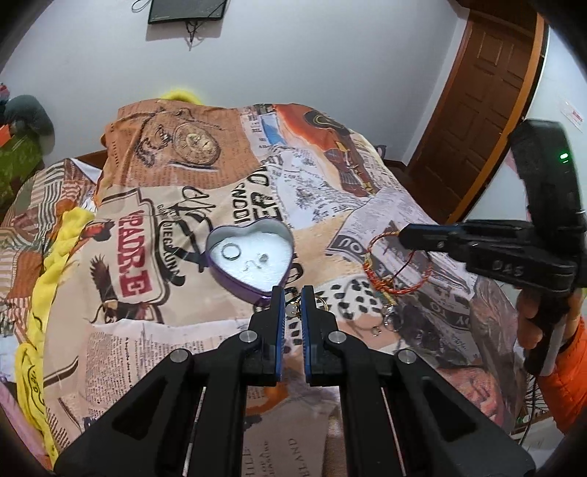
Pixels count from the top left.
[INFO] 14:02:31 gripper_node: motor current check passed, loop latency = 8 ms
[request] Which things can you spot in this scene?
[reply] A printed bedsheet, a heart-shaped container, some jewellery, a yellow cloth, a brown door and black grippers.
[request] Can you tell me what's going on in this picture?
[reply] A black gripper points at a bed with a busy printed sheet, where a heart-shaped container and some jewellery lie, while another black gripper device is held by a hand on the right.
[request] What's the distance from my viewpoint to the small earring @ (262, 258)?
[reply] 24.6 cm
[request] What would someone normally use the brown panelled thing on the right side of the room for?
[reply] Entering or leaving a room
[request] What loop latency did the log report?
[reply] 8 ms
[request] From this photo, how wide is the purple heart-shaped tin @ (253, 292)?
[reply] 9.6 cm
[request] depth from camera for the purple heart-shaped tin @ (253, 292)
[reply] 21.5 cm
